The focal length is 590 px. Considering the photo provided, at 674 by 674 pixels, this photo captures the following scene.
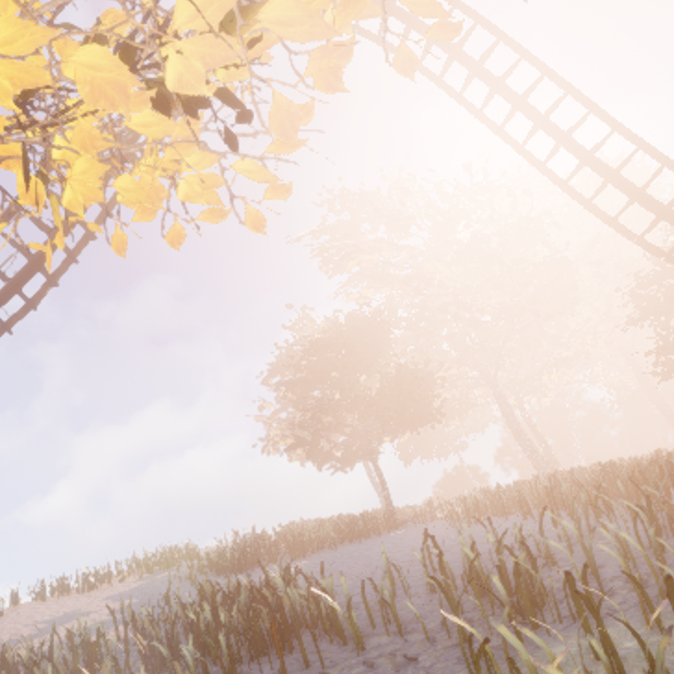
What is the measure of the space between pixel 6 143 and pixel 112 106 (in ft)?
3.76

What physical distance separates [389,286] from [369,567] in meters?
27.7

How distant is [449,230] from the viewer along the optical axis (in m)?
42.9

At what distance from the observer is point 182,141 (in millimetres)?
5354

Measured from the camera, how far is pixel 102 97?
13.6ft

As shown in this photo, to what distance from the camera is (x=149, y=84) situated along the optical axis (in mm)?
4751

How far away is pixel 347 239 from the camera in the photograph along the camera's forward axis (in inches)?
1845

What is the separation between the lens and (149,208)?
5.44 meters

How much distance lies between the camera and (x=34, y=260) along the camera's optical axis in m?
15.1

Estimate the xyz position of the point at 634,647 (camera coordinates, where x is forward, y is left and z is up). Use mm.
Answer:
(6443, -3103, -3295)

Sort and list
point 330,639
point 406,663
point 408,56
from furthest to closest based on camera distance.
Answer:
1. point 330,639
2. point 406,663
3. point 408,56

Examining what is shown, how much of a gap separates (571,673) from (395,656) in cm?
259

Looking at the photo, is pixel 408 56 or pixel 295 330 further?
pixel 295 330

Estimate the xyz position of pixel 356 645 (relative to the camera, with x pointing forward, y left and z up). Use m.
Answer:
(8.45, -0.25, -4.49)

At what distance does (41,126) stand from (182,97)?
1.22 metres

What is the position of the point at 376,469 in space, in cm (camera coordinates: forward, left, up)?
(3213, -202, -724)

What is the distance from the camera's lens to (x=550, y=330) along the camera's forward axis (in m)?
49.6

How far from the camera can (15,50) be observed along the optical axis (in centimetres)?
370

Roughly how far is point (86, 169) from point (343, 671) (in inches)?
278

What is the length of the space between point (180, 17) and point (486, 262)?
1348 inches

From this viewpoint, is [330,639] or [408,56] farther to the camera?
[330,639]

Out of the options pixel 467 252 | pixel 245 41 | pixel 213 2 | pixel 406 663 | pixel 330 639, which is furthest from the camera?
pixel 467 252

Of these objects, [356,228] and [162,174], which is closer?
[162,174]
